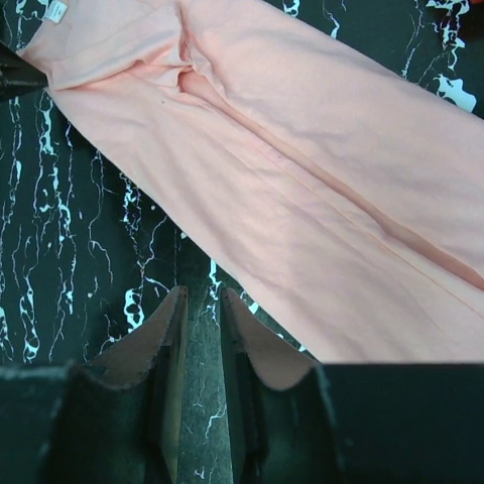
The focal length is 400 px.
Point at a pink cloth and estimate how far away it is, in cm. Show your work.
Location: (360, 204)
Edge pixels: (236, 278), (357, 53)
Size in the image = √((357 − 236)² + (278 − 53)²) = 255 px
True size ≈ 22.6 cm
Distance from the camera = focal length × true size / size in the image = 400 × 22.6 / 255 = 35.5 cm
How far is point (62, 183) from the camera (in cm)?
48.5
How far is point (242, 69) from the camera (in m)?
0.39
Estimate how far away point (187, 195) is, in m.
0.40
